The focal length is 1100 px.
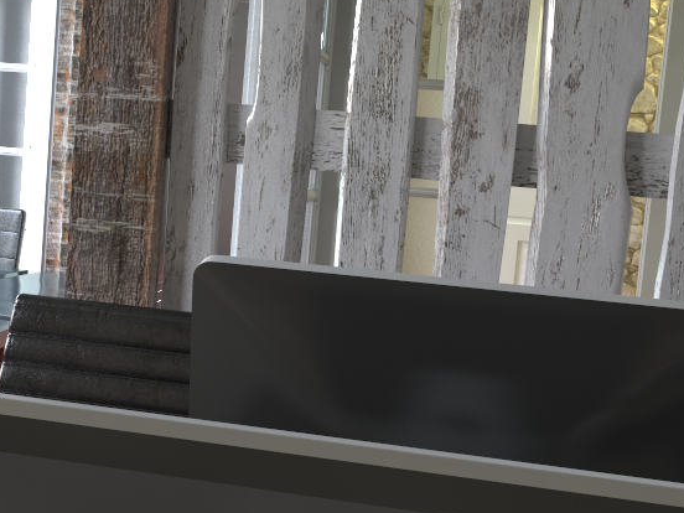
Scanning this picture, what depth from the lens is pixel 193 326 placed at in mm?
1024

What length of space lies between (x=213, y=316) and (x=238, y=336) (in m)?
0.03

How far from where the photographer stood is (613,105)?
207cm

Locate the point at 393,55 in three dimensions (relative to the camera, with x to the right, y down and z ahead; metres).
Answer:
(0.10, -0.38, 2.11)

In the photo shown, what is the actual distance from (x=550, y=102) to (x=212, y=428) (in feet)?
5.75

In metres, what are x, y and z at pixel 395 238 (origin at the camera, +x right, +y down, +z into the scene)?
(0.10, -0.03, 2.14)

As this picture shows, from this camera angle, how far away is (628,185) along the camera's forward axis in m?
2.10

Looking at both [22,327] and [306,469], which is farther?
[22,327]

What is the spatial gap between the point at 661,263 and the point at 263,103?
31.7 inches

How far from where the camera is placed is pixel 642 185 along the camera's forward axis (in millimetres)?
2096

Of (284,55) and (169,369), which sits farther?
(284,55)

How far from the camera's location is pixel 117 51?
213 centimetres

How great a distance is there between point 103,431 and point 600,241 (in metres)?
1.77

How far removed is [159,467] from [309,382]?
0.58 meters

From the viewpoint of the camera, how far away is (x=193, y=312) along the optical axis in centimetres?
102

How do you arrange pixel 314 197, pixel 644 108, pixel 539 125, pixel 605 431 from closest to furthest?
pixel 605 431 < pixel 539 125 < pixel 314 197 < pixel 644 108

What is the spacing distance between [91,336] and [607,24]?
1.09 meters

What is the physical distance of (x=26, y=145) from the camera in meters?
5.51

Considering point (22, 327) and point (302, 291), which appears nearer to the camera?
point (302, 291)

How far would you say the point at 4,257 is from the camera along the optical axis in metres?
4.94

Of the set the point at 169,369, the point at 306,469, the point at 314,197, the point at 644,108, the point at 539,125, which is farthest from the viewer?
the point at 644,108

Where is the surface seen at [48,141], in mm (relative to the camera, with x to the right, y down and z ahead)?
(-1496, -586, 5489)

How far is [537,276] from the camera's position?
6.94 ft
